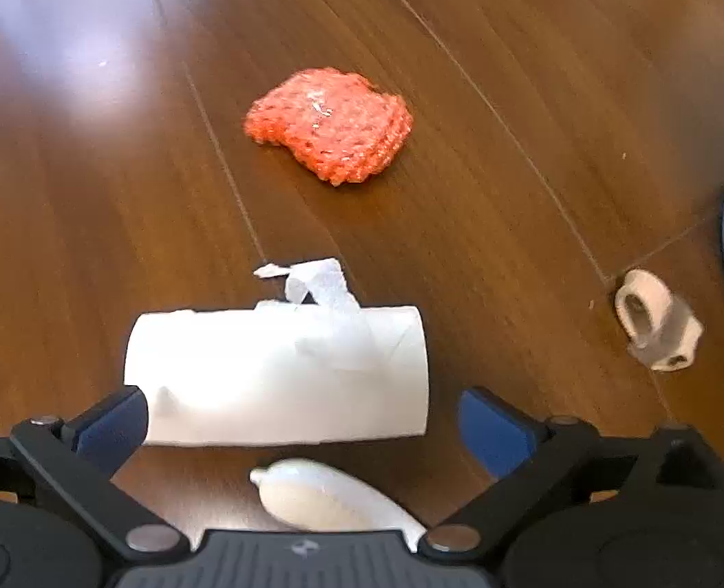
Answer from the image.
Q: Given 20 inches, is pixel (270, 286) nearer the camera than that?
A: Yes
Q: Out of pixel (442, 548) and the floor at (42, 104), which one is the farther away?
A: The floor at (42, 104) is further away.
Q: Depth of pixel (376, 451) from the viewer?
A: I'd estimate 7.7 inches.
